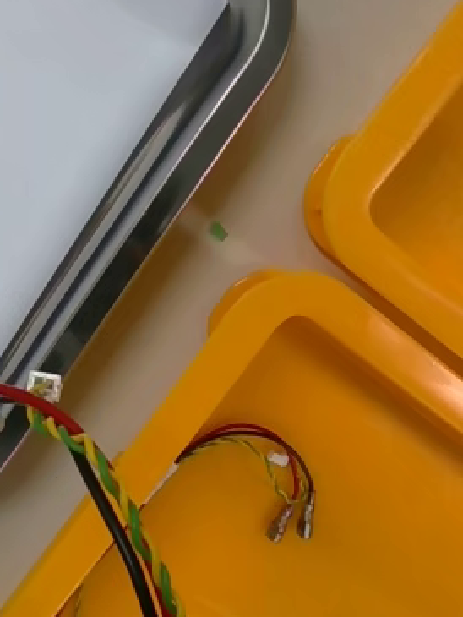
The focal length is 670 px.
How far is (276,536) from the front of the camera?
0.976 ft

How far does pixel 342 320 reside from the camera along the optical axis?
223 millimetres

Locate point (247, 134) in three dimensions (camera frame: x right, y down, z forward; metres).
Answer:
(0.006, -0.068, 0.277)

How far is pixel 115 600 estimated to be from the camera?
11.88 inches

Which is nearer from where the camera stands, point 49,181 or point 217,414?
point 49,181

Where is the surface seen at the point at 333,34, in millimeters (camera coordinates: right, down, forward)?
(39, -104, 275)

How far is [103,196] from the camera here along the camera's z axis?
0.270m

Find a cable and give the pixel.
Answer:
(136, 543)

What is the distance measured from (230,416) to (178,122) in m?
0.122

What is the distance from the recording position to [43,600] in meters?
0.229

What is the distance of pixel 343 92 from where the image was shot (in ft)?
0.915

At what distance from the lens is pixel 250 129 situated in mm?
277

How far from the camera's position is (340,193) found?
0.216 meters

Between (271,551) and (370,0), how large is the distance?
234 millimetres

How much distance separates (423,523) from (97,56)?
0.805 ft

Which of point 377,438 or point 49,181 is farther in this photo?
point 377,438

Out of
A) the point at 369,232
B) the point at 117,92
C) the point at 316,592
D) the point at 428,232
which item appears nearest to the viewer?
the point at 369,232

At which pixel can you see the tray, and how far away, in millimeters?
(252, 7), 247 millimeters
